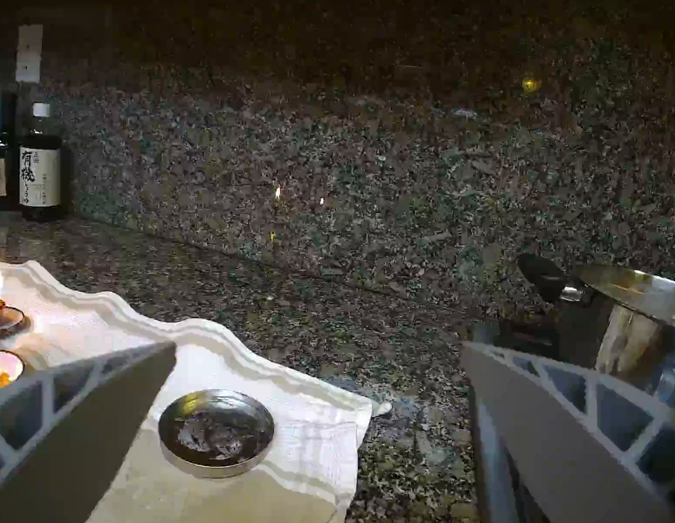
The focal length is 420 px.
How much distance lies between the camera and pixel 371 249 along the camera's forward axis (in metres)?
0.632

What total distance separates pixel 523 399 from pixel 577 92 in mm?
563

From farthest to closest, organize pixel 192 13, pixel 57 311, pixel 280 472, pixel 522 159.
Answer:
pixel 192 13
pixel 522 159
pixel 57 311
pixel 280 472

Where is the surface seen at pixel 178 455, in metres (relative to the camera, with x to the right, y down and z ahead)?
(-0.105, 0.130, 0.271)

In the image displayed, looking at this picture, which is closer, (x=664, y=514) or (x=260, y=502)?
(x=664, y=514)

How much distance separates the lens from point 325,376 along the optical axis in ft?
1.340

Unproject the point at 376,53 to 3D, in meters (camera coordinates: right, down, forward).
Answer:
(0.055, -0.286, 0.557)

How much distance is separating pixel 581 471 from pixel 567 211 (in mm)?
563

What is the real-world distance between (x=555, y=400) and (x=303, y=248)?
23.23 inches

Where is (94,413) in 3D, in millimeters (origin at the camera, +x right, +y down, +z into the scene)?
(-46, 30, 76)

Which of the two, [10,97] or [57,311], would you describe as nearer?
[57,311]

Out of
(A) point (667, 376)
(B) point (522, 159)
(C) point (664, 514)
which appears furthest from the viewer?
(B) point (522, 159)

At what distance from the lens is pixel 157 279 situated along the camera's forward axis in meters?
0.552

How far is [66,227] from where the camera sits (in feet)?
2.244

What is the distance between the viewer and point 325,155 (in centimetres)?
61.1

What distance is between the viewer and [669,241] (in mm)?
529

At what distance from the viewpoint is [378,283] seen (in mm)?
642

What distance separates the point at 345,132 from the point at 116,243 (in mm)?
404

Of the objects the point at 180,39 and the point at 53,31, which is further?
the point at 53,31

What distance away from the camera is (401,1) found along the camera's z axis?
53.2 cm

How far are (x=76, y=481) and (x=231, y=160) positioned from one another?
62.4cm

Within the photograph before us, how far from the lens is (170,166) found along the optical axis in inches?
26.62

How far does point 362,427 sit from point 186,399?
0.140 meters
